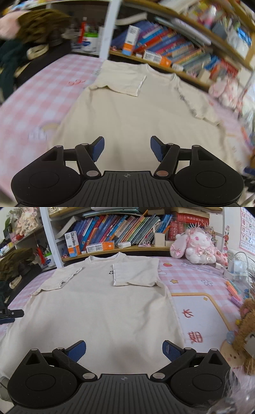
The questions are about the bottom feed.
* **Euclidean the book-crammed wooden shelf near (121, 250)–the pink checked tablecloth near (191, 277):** 35.2 centimeters
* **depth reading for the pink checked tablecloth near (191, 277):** 34.5 centimeters
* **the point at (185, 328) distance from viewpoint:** 20.9 centimeters
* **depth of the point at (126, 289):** 31.9 centimeters
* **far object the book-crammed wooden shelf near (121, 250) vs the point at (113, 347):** The book-crammed wooden shelf near (121, 250)
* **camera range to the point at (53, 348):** 20.7 centimeters
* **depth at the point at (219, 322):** 20.1 centimeters
